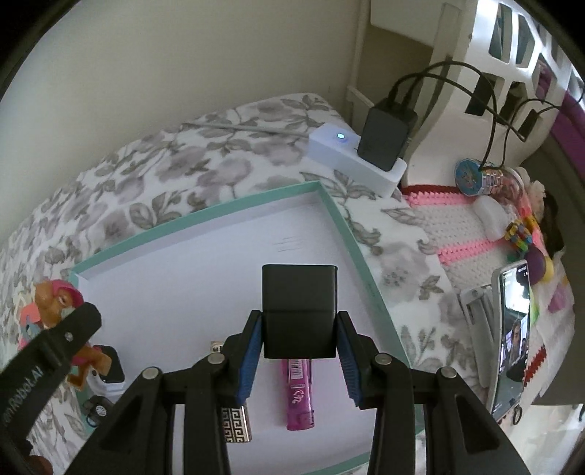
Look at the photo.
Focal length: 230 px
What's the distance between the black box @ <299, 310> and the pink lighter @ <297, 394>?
7.9 centimeters
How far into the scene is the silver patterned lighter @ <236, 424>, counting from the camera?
12.3 centimeters
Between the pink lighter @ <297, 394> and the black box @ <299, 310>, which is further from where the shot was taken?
the pink lighter
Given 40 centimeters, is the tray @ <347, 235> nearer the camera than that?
yes
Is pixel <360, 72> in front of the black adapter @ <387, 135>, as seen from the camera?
no
